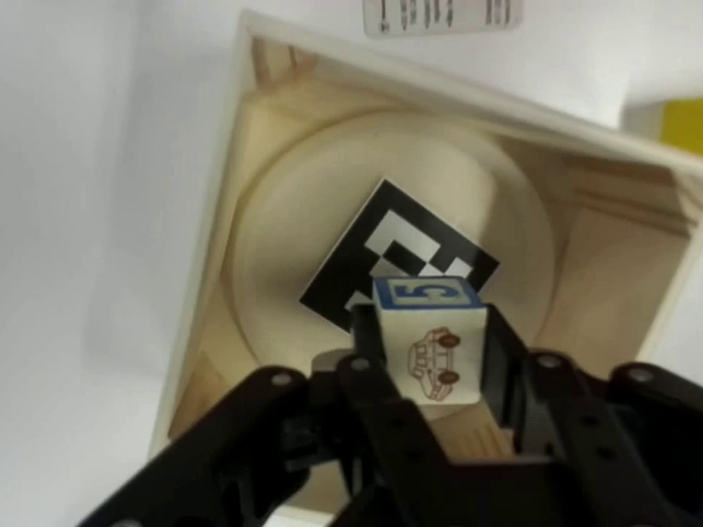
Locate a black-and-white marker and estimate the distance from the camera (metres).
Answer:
[364, 252], 0.188 metres

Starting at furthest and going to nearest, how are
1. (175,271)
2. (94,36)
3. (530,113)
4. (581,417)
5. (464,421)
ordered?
(464,421) > (175,271) > (94,36) > (530,113) > (581,417)

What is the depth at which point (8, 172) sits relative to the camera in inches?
6.98

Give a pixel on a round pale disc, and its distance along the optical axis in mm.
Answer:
(297, 197), 182 mm

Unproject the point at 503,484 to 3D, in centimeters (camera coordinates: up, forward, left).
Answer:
(-3.7, 9.1, -2.5)

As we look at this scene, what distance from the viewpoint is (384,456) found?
0.088 m

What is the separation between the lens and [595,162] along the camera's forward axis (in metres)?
0.173

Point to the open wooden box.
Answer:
(204, 241)

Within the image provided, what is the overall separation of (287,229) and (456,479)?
118mm

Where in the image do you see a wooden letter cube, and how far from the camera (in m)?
(433, 358), 0.150 m

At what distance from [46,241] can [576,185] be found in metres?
0.185

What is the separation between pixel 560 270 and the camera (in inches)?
7.91

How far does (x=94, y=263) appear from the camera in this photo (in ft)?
0.621

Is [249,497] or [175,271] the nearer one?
[249,497]

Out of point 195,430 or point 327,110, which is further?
point 327,110

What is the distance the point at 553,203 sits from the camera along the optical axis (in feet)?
0.628

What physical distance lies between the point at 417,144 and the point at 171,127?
0.083 m

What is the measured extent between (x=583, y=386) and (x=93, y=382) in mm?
173

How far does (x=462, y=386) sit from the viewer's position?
152mm

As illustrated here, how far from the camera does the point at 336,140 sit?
6.98 inches

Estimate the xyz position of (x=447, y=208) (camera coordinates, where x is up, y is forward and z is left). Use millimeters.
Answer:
(19, 188, -33)
